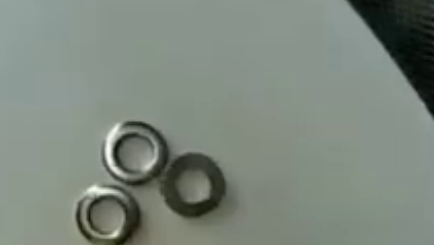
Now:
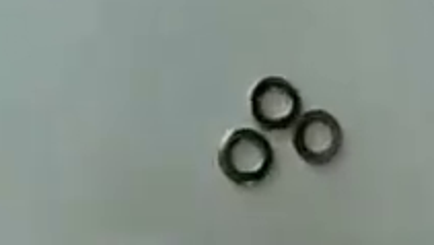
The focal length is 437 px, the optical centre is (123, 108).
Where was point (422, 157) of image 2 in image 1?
[339, 189]
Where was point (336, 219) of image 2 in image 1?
out of view
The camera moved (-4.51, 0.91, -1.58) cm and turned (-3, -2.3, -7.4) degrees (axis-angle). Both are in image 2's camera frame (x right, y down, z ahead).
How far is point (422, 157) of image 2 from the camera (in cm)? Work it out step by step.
In image 1: (339, 189)
Lens distortion: too large to triangulate
Depth by eye ≈ 13.7 cm
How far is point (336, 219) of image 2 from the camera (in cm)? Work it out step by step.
In image 1: out of view, so can't triangulate
Depth by eye ≈ 14.0 cm
